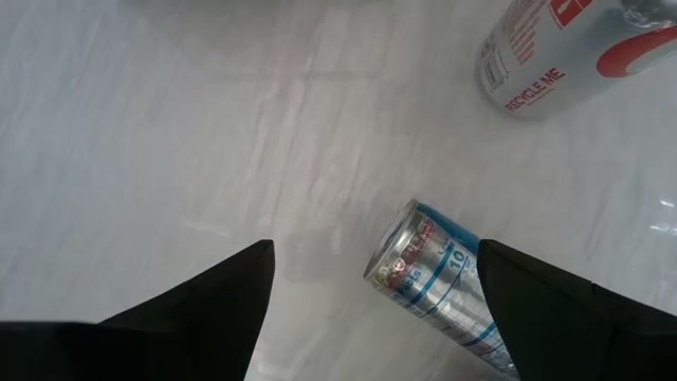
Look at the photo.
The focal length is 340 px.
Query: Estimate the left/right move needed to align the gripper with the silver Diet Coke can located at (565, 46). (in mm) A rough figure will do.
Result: right 82 millimetres
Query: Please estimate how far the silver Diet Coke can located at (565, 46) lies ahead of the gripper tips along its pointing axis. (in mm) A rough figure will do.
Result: about 56 millimetres
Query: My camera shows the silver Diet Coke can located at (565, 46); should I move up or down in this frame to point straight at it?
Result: up
